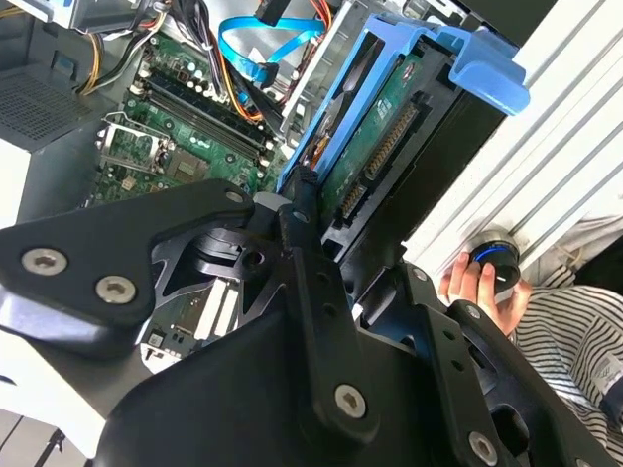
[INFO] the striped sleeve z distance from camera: 75.9 centimeters
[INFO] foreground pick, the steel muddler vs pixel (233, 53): no steel muddler in this image
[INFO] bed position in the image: no bed in view
